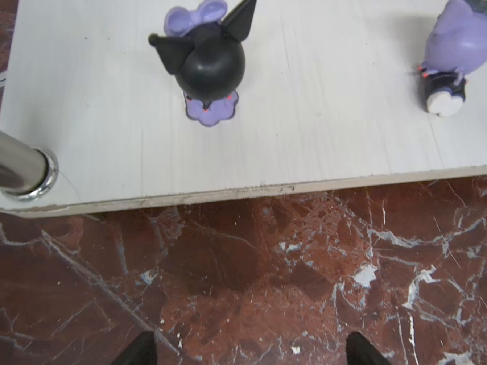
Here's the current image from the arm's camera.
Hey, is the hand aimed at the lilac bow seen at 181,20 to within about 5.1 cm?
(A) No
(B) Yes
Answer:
(A)
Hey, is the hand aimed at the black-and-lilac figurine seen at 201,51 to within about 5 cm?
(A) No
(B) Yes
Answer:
(A)
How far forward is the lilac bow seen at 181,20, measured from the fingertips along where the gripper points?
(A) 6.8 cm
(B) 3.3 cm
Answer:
(A)
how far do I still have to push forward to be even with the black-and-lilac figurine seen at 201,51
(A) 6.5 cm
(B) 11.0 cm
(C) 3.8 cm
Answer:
(A)
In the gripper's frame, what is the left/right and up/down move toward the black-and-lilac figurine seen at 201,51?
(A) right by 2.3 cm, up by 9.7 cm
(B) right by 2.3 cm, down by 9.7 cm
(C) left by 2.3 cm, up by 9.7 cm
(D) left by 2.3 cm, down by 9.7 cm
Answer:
(C)
